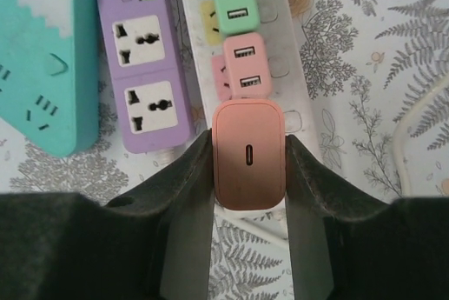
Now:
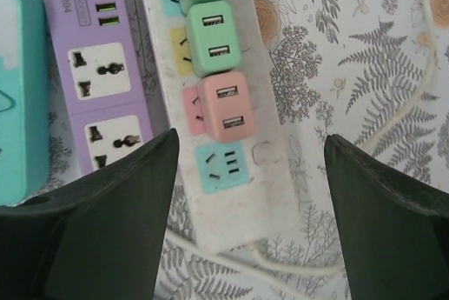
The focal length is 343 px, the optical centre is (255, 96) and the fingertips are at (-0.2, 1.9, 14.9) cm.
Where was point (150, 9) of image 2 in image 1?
out of view
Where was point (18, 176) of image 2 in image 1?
[70, 131]
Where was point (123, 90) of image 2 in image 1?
[158, 58]
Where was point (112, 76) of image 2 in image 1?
[148, 45]
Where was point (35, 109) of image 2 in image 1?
[85, 74]
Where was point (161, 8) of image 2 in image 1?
out of view
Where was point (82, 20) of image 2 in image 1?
out of view
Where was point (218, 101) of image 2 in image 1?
[236, 60]
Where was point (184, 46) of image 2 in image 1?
[213, 17]
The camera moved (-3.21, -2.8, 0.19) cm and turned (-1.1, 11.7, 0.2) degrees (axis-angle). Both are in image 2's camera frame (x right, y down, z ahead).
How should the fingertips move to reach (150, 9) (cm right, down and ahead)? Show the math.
Same point in image 1: out of view, so can't triangulate
Depth ≈ 23.3 cm
Right of the camera = (x - centre x) · depth / focal length = (150 - 255) · 23.3 / 343 = -7.1 cm
Down from the camera = (y - centre y) · depth / focal length = (9 - 96) · 23.3 / 343 = -5.9 cm
Offset = (right, down, depth) - fingertips = (-7.1, -5.9, 23.3) - (-0.2, 1.9, 14.9) = (-6.9, -7.8, 8.4) cm
If I closed now, would that point be between the fingertips? no
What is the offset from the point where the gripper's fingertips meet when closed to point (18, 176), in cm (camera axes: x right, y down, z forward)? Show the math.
Same point in image 1: (70, 131)
Lens distortion: small
Corrected for the turn = (70, 131) rotated by (1.1, -11.7, -0.2) degrees = (-33, 130)
Parallax in x = -33 - 18 = -51 px
Pixels from centre = -33 - 255 = -288 px
Depth = (focal length · move right - pixels from centre · move ahead) / parallax = (343 · (-3.21) - (-288) · 0.19) / (-51) = (-1101.03 - (-54.72)) / (-51) = -1046.31 / (-51) = 20.5 cm
Right of the camera ≈ -14.3 cm
Down from the camera ≈ 4.8 cm
Offset = (right, down, depth) - fingertips = (-14.3, 4.8, 20.5) - (-0.2, 1.9, 14.9) = (-14.1, 2.9, 5.6) cm
If I closed now, would that point be between the fingertips? no
